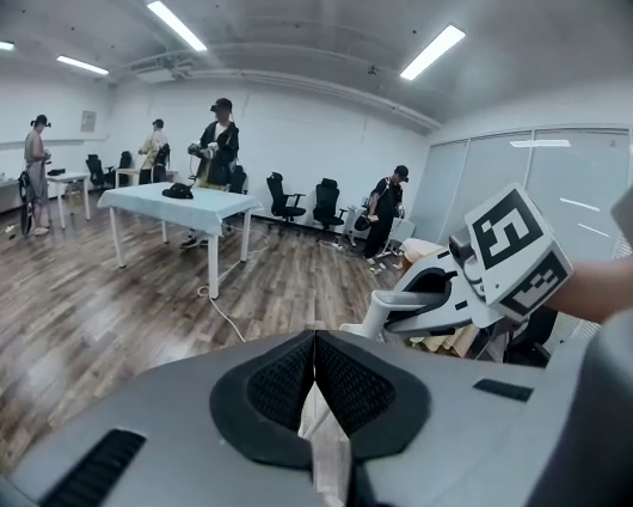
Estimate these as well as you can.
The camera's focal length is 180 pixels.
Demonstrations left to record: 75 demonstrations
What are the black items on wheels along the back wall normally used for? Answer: They are office chairs, used for sitting on.
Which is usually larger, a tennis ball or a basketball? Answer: A basketball
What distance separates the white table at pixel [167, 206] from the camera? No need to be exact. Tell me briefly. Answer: 1.0 m or so.
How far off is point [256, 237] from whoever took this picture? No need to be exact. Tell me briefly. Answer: Maybe 2.8 m.
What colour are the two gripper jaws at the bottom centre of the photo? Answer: Black
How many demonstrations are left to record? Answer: There are 75 demonstrations left to record.
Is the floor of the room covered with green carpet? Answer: No, it looks like wood.
